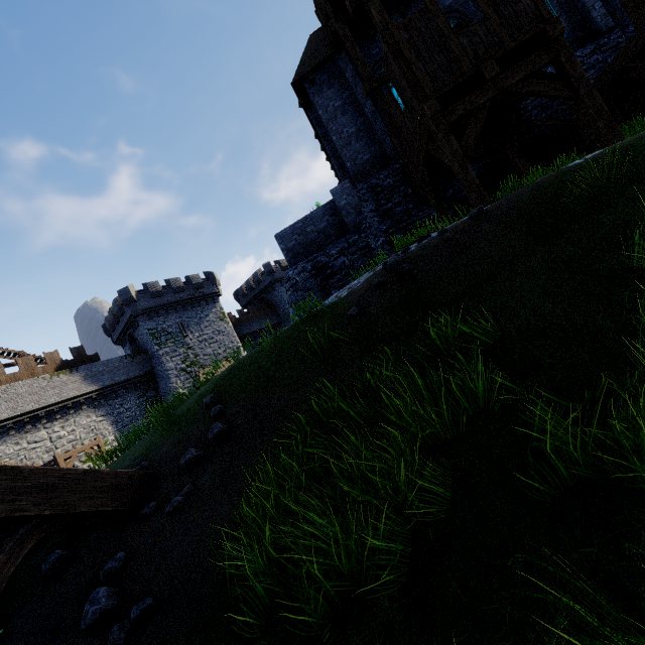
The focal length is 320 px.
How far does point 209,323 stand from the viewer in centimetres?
3956

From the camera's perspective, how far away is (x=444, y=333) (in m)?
3.81

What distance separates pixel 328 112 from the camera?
15.7 m

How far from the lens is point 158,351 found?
34.6 m

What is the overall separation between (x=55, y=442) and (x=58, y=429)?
3.46 ft

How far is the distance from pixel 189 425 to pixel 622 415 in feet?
18.6

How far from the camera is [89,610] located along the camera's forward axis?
3.03 meters

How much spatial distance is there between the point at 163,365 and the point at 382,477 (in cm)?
3626

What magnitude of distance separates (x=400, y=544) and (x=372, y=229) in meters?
13.1

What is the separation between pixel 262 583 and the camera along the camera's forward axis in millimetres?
2330

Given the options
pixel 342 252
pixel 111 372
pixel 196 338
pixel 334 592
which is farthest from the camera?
pixel 196 338

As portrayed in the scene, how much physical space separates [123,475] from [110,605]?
1740 millimetres

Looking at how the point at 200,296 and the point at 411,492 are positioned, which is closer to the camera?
the point at 411,492

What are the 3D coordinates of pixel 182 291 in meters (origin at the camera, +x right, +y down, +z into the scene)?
(-16.54, -3.64, 38.22)

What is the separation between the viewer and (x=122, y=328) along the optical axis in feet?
123

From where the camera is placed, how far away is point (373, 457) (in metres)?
3.14

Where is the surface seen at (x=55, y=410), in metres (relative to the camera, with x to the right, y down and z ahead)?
(-22.42, 7.42, 27.12)

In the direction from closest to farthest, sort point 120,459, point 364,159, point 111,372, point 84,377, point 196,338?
point 120,459, point 364,159, point 84,377, point 111,372, point 196,338

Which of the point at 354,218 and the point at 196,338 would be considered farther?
the point at 196,338

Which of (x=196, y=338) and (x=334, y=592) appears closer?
(x=334, y=592)

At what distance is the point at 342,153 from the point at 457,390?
49.9 feet

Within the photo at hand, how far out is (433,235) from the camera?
613 centimetres

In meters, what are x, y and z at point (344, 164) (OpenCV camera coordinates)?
(1.17, -8.49, 17.36)
